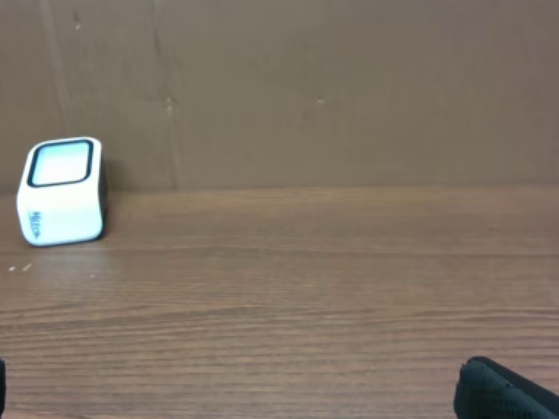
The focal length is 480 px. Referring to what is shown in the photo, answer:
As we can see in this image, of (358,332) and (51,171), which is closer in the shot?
(358,332)

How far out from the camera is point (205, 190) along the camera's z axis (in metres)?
0.639

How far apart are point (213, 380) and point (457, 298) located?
217mm

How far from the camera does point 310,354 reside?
0.359 meters

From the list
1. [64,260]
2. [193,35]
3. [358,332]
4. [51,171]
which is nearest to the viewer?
[358,332]

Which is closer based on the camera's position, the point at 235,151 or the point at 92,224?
the point at 92,224

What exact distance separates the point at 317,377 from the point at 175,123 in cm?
38.6

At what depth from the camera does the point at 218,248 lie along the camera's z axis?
499mm

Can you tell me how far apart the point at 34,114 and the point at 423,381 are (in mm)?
565

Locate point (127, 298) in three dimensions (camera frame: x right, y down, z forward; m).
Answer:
(-0.140, 0.082, 0.424)

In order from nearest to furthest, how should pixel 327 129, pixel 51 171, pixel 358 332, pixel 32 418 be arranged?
pixel 32 418 → pixel 358 332 → pixel 51 171 → pixel 327 129

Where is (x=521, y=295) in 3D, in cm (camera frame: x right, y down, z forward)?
(20.2, 7.2, 41.9)

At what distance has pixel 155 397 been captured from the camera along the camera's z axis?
0.322 m

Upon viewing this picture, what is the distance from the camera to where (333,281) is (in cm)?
44.3

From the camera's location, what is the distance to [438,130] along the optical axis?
0.594m

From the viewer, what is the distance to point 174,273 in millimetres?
458

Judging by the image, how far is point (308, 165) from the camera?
2.039ft

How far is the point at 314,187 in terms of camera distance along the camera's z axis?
0.633m

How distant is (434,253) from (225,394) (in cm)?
25.9

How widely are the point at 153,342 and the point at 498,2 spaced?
497 millimetres

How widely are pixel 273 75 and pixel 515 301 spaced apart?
0.351 m

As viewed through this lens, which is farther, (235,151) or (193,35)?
(235,151)

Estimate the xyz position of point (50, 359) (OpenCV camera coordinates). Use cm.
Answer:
(-17.9, 11.8, 35.4)
